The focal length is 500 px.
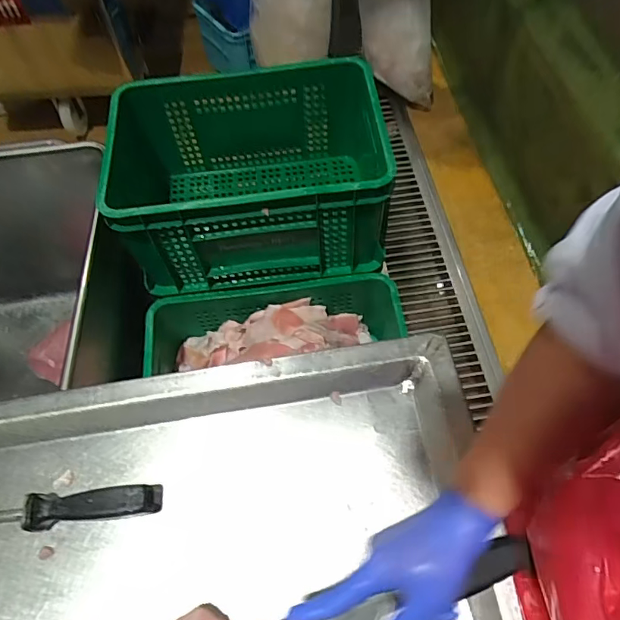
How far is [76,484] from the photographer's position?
52.3 centimetres

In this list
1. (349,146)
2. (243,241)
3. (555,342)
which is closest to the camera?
(555,342)

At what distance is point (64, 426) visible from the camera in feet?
1.785

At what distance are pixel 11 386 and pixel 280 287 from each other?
81.1 cm

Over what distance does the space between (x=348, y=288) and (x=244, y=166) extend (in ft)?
1.286

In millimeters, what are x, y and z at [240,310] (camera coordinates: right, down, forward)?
(-151, 1, 1079)

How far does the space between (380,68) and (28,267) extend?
1.519 m

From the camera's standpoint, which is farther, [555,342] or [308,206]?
[308,206]

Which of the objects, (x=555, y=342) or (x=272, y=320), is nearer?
(x=555, y=342)

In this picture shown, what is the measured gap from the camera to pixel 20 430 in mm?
540

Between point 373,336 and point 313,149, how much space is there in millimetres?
479

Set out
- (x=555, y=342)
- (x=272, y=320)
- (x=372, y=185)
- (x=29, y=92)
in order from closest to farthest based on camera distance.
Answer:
(x=555, y=342) → (x=372, y=185) → (x=272, y=320) → (x=29, y=92)

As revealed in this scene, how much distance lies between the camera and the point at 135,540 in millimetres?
508

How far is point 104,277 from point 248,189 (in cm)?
41.5

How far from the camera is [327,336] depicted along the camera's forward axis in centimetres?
107.0

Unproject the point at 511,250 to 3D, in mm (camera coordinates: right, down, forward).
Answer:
(694, -205, 1713)

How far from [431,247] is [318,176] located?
68.0 cm

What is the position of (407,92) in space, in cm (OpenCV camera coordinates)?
(40.2, -90.0, 205.1)

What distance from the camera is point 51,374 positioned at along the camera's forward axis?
4.153ft

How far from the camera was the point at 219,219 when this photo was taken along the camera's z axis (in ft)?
2.856

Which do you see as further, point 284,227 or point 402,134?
point 402,134

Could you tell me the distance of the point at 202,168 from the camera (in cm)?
116.8

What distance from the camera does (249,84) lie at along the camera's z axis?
1.005 meters
